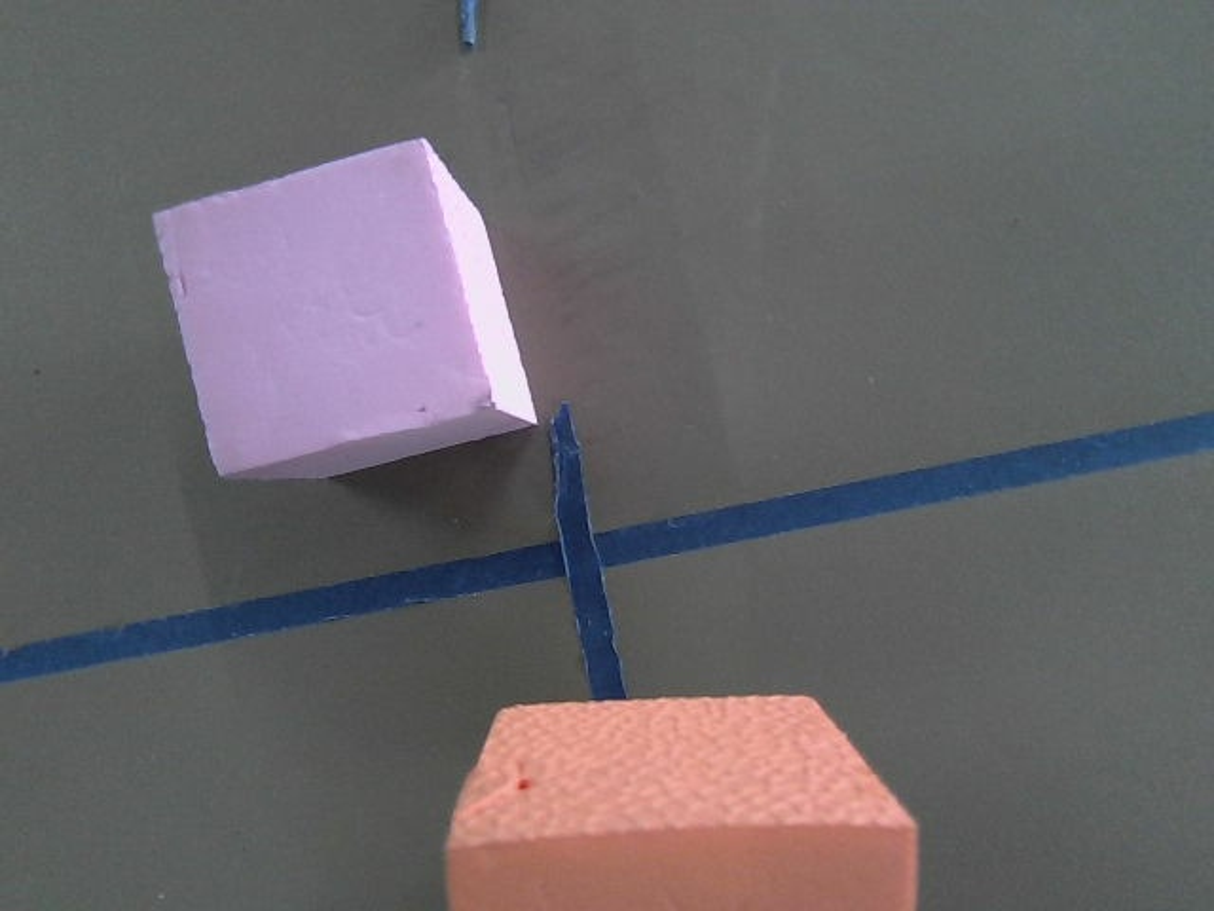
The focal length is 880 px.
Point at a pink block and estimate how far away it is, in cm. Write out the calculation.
Position in the image: (638, 805)
Edge pixels: (458, 803), (898, 803)
Size in the image = 898 − 458 = 440 px
True size ≈ 5.2 cm
Depth = focal length × true size / size in the image = 880 × 5.2 / 440 = 10.4 cm
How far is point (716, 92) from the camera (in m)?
0.244
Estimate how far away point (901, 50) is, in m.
0.241
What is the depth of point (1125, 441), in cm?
23.3
